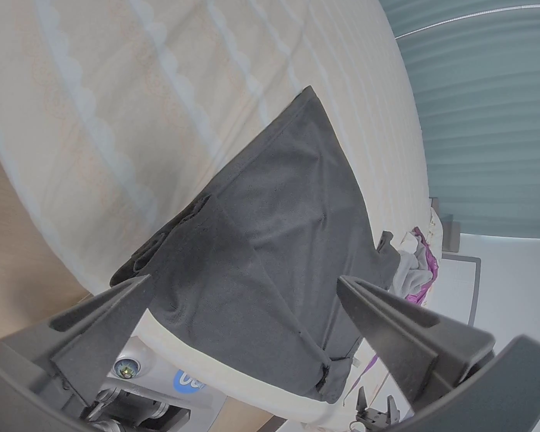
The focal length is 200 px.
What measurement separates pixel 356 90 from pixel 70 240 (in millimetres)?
487

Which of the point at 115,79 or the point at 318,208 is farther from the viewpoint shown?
the point at 318,208

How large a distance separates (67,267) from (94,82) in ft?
0.460

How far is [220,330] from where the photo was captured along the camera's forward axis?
185mm

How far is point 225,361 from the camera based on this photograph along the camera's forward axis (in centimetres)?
20.1

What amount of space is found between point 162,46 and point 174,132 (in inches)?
3.06

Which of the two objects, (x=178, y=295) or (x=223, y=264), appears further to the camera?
(x=223, y=264)

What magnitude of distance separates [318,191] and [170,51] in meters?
0.225

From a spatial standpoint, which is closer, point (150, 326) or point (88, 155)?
point (88, 155)

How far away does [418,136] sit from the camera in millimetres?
923

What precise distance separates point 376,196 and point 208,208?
40.0 centimetres

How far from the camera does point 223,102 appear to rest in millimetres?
163

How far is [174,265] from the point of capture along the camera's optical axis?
14.2cm

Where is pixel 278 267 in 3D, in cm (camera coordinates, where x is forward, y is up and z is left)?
(22.5, -5.8, -1.0)

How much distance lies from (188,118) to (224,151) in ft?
0.143

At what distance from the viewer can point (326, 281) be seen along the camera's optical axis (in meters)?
0.307

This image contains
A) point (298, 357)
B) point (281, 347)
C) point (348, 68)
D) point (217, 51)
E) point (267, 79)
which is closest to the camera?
point (217, 51)

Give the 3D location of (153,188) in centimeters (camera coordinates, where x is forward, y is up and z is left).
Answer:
(13.6, 1.9, 8.9)

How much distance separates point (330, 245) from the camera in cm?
29.6

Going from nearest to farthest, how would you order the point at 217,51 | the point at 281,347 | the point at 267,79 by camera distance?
1. the point at 217,51
2. the point at 267,79
3. the point at 281,347

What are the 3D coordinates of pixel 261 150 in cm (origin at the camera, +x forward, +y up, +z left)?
(19.1, 6.5, 0.8)

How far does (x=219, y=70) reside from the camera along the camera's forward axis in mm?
155

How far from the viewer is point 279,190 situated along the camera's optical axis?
0.697 feet
